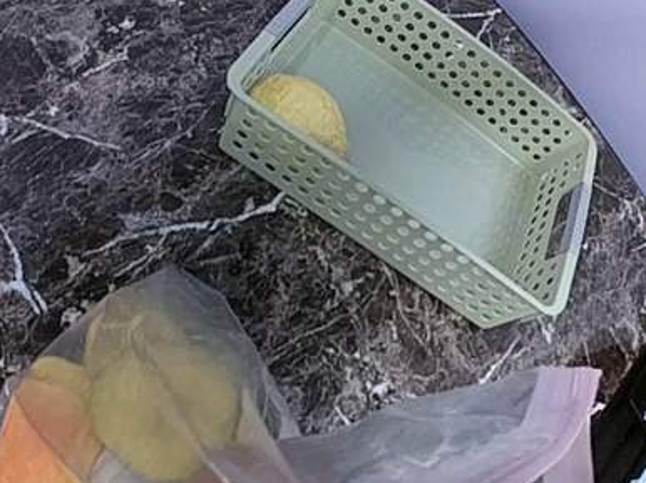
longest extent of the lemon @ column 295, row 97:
7 cm.
